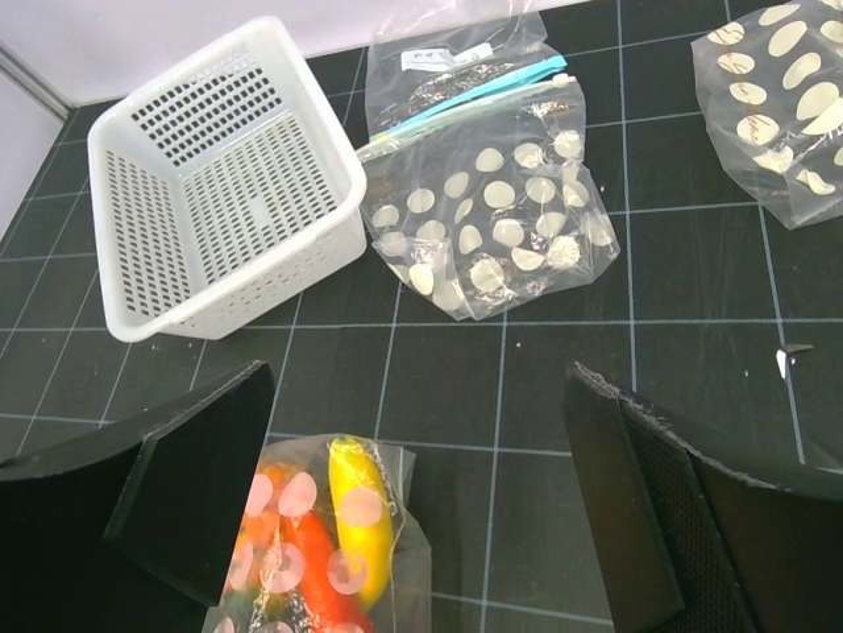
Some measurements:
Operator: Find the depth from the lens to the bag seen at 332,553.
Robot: 30.6 centimeters
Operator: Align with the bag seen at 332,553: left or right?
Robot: Left
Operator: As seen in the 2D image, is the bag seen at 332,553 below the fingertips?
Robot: Yes
